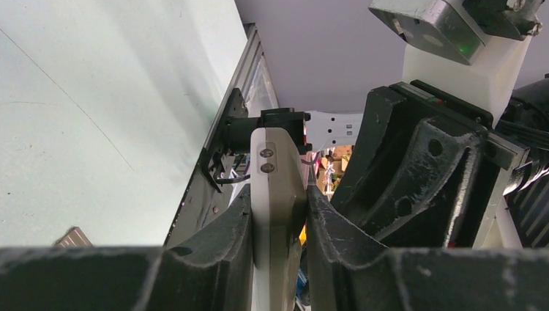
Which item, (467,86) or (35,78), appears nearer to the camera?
(467,86)

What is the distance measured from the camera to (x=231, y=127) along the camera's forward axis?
53.5 cm

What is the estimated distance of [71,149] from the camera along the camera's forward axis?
0.275 meters

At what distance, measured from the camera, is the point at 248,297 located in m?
0.101

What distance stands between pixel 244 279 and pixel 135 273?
0.198ft

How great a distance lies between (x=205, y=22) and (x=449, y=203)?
0.473 meters

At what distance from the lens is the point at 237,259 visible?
0.076 metres

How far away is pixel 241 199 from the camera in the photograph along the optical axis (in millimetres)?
121

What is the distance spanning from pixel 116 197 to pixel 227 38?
0.379m

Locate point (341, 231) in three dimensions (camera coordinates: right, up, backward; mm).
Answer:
(19, -21, -89)

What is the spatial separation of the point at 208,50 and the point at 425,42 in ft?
1.425

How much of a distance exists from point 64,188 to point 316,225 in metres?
0.255

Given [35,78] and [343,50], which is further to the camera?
[343,50]

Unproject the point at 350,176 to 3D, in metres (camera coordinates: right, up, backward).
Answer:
(0.044, -0.012, -0.178)

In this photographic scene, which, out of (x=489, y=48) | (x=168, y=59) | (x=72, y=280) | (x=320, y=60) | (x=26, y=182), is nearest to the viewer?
(x=72, y=280)

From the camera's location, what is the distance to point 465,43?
4.86 inches

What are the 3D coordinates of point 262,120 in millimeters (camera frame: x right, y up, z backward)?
(-19, 58, -523)

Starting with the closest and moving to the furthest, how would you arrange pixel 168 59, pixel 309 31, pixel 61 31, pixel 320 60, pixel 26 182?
pixel 26 182
pixel 61 31
pixel 168 59
pixel 309 31
pixel 320 60

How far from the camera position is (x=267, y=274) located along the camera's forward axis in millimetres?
119

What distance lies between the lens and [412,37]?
0.476 ft

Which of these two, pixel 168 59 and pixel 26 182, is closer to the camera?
pixel 26 182

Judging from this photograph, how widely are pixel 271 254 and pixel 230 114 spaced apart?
18.28 inches

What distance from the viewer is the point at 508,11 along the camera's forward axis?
10.6 centimetres
